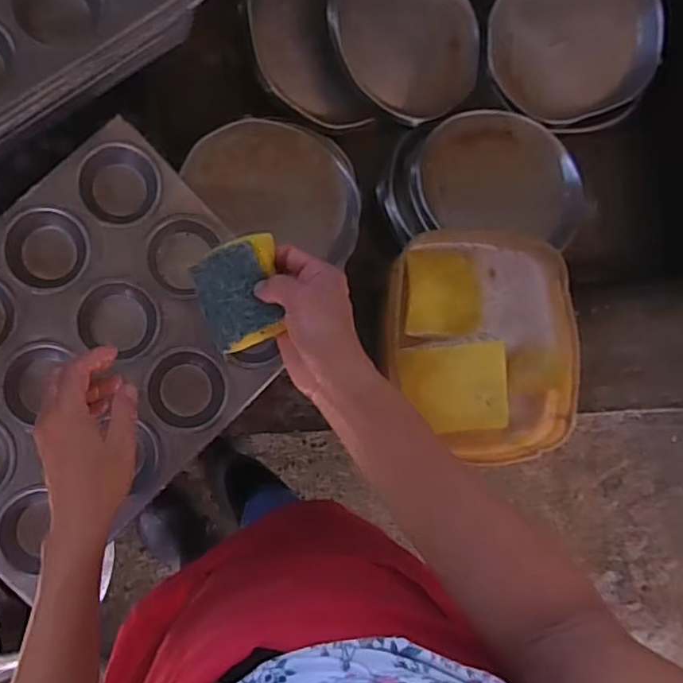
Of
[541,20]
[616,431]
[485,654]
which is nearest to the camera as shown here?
[485,654]

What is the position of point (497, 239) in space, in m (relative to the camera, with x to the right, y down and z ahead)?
(0.140, -0.096, 0.590)

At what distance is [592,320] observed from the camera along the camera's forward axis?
0.669 m

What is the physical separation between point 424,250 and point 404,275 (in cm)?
3.2

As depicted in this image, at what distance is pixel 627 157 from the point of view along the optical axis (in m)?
0.835

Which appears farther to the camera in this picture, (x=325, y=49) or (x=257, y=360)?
(x=325, y=49)

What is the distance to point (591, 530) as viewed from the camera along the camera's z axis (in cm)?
152.1

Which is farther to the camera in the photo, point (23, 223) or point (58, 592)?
point (23, 223)

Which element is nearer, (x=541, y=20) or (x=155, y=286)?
(x=155, y=286)

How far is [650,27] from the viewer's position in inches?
30.47

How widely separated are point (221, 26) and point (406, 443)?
547mm

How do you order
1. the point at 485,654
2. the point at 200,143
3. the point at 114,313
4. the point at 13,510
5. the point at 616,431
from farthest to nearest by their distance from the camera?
the point at 616,431
the point at 200,143
the point at 114,313
the point at 13,510
the point at 485,654

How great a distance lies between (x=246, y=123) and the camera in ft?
2.158

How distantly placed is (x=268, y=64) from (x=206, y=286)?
350 mm

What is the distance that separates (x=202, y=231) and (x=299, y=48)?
0.944ft

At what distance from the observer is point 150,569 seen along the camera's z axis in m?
1.200

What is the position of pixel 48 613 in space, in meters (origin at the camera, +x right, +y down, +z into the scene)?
(-0.177, 0.163, 0.338)

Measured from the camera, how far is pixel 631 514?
5.129 ft

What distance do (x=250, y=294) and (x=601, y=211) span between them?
2.100 ft

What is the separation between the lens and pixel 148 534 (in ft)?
3.860

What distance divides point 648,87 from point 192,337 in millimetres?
645

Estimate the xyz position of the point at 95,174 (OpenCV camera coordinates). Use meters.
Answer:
(-0.217, -0.146, 0.499)

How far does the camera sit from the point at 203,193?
63.1 cm
